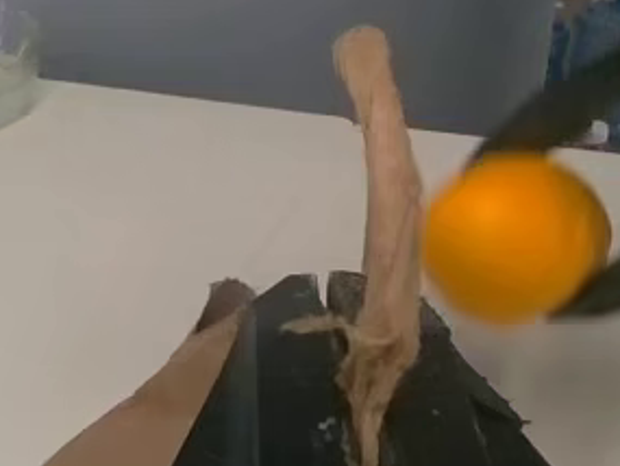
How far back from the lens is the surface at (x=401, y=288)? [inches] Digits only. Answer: 3.0
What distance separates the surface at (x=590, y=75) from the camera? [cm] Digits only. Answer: 28.1
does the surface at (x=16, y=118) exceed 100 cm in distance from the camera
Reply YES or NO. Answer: NO
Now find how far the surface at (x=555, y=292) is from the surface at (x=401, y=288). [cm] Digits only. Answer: 19.6
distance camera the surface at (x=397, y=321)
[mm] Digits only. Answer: 74
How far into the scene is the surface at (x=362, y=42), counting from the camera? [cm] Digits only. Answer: 9.1
